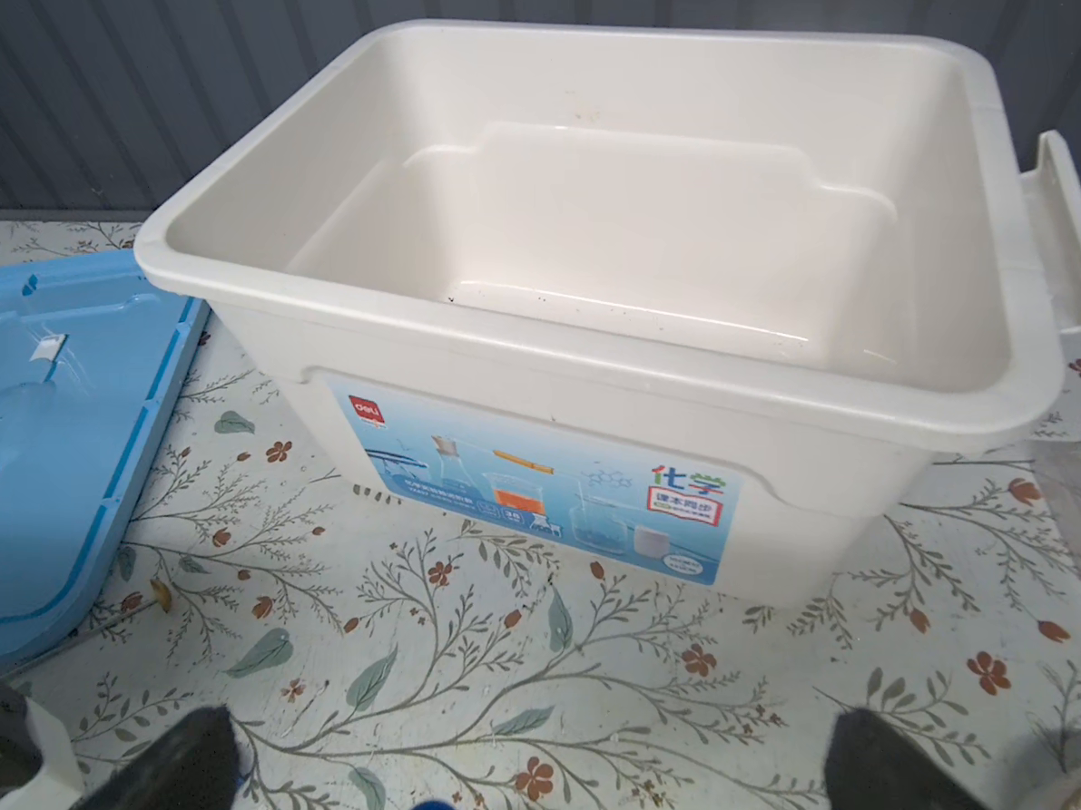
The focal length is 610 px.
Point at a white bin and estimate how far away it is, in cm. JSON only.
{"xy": [652, 282], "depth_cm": 42.1}
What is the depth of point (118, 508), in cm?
35.9
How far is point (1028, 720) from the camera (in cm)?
26.2
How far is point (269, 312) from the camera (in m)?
0.22
